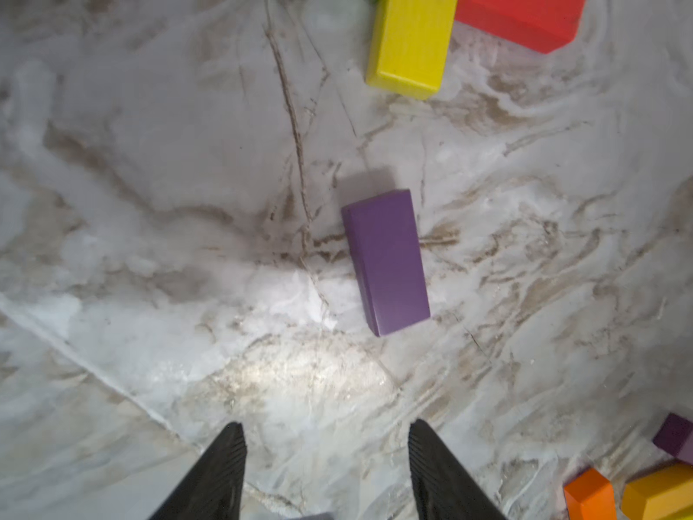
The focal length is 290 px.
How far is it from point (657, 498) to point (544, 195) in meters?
0.267

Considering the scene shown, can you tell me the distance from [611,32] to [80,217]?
0.262 meters

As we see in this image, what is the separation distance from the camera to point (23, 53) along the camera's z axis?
0.311 ft

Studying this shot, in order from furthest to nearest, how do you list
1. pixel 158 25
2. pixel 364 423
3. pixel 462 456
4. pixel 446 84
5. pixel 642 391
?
pixel 642 391
pixel 462 456
pixel 364 423
pixel 446 84
pixel 158 25

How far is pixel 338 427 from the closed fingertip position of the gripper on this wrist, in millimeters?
77

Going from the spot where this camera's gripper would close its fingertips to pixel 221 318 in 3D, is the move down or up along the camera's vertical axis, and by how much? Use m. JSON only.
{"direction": "up", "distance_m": 0.028}

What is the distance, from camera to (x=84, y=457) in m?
0.125

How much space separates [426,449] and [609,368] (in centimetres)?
21.7

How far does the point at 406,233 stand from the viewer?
0.440ft

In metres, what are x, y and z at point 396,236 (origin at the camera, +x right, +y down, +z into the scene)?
(0.022, -0.009, 0.133)

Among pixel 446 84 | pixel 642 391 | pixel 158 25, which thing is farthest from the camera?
pixel 642 391

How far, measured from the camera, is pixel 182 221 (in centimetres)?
11.9

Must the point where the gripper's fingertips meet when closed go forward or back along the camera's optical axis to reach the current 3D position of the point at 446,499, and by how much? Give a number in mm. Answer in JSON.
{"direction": "back", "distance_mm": 29}

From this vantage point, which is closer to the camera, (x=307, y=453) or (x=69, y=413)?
(x=69, y=413)

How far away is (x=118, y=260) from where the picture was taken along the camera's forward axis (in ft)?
0.376

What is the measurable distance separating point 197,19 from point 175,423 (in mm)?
163

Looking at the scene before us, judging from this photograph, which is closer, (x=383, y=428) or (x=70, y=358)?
(x=70, y=358)

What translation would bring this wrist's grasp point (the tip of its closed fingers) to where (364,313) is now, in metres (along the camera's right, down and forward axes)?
(0.015, -0.027, 0.059)

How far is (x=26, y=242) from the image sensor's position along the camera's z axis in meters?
0.104

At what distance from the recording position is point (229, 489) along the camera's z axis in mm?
76

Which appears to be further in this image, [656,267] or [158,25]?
[656,267]

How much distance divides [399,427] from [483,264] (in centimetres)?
10.2

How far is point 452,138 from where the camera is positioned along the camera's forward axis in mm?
148

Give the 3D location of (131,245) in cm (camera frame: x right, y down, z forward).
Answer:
(-8.9, -0.5, 11.5)

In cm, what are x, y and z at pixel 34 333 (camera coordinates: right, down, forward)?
(-12.9, 2.8, 11.0)

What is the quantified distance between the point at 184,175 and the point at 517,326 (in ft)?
0.648

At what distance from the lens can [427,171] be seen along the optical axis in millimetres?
148
